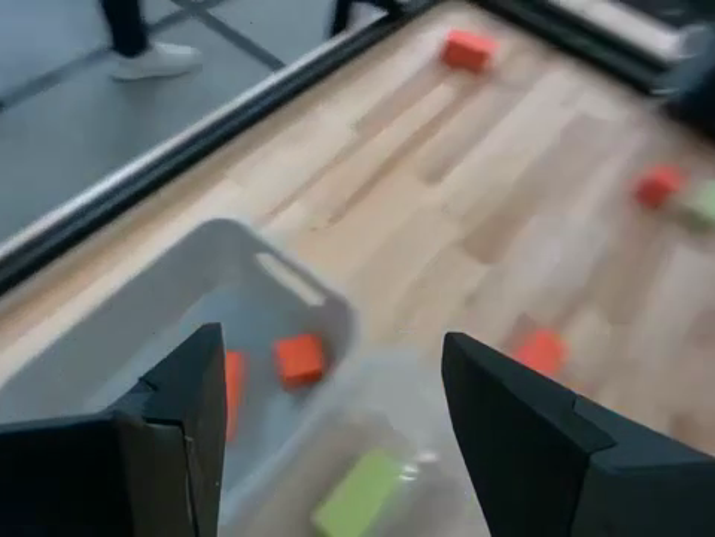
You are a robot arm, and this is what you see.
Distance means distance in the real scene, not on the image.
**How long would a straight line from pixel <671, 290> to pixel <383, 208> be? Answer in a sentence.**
The Euclidean distance from pixel <671, 290> to pixel <383, 208> measures 0.28 meters.

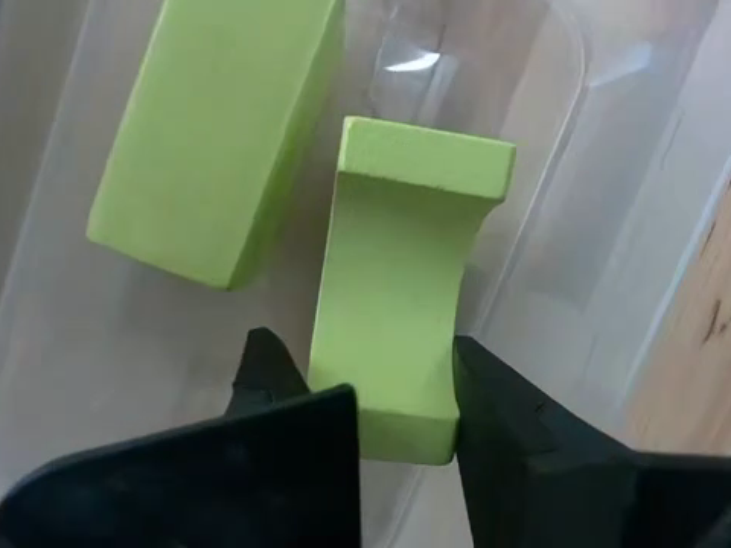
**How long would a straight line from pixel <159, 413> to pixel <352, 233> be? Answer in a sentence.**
The Euclidean distance from pixel <159, 413> to pixel <352, 233> measures 0.07 meters.

